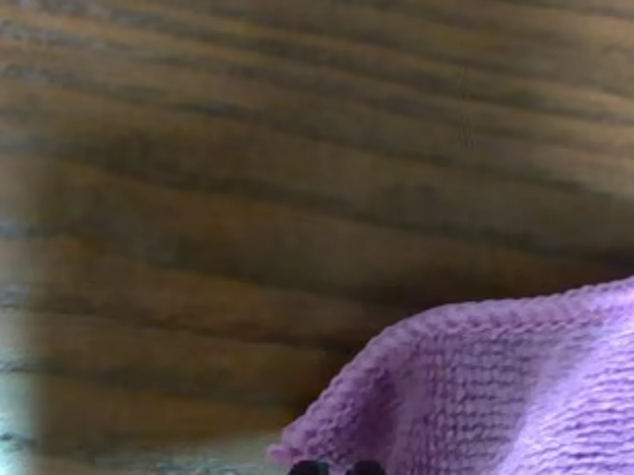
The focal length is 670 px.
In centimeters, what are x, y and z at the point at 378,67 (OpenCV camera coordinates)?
(1.0, -2.7, 10.8)

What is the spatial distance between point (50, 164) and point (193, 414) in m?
0.044

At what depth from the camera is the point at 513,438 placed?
109mm

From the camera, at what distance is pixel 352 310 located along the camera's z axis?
110 millimetres

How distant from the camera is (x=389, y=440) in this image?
10.6 centimetres

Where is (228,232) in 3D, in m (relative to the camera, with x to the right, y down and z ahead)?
(-0.014, -0.001, 0.105)

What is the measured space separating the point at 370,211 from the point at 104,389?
0.165 ft

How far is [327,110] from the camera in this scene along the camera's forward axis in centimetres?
10.7

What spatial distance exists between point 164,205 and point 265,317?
2.4cm

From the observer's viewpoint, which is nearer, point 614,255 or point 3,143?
point 3,143

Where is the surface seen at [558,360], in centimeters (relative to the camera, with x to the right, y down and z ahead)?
(4.0, 2.0, 11.0)

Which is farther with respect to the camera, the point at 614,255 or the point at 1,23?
the point at 614,255

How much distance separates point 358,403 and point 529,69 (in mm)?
63

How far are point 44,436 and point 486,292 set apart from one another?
75mm

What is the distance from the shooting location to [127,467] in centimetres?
10.4

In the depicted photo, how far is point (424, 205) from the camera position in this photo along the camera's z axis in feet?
0.366

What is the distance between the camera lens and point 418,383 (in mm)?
106

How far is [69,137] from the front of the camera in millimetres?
99

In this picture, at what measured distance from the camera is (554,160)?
11.6cm

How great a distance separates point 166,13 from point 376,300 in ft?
0.181
